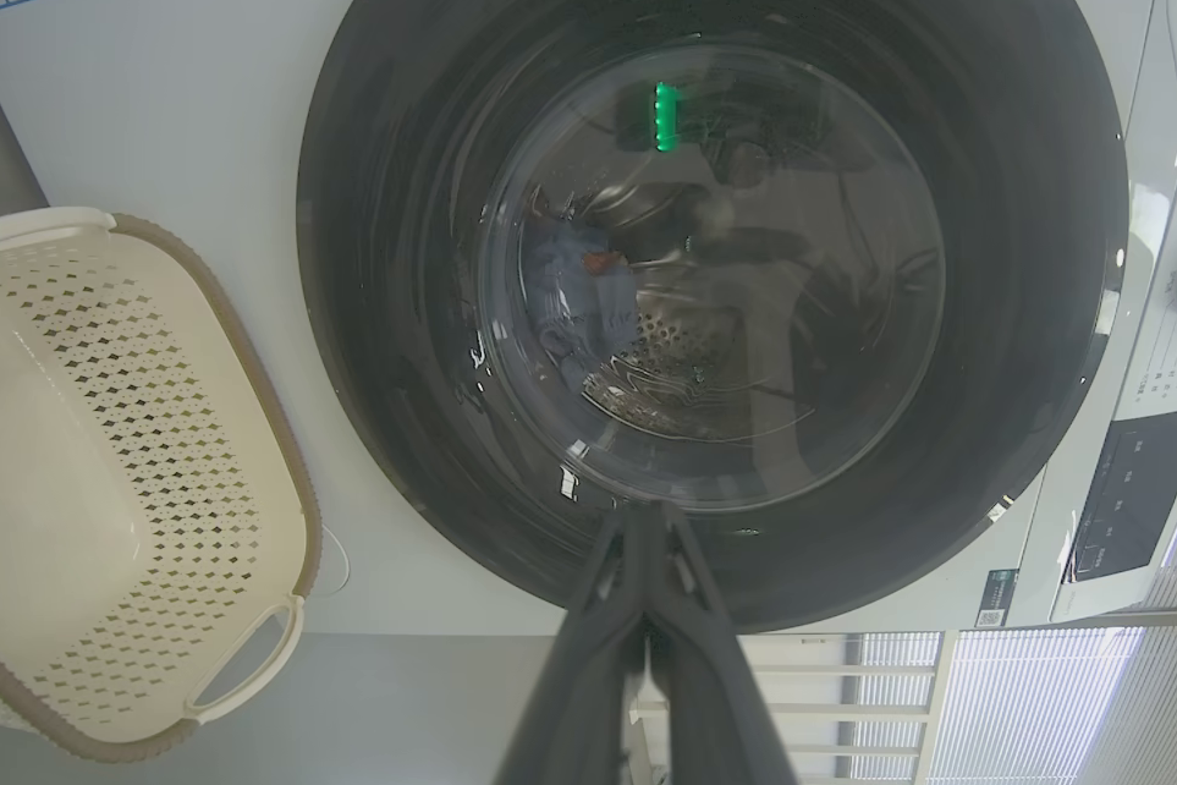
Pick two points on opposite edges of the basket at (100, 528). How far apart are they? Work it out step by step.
Actual span ≈ 29.2 cm
Endpoints: (100, 212), (100, 759)
Apparent span = 759 − 212 = 547 px
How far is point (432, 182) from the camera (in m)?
0.32
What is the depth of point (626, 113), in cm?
33.6
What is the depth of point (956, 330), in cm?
34.7
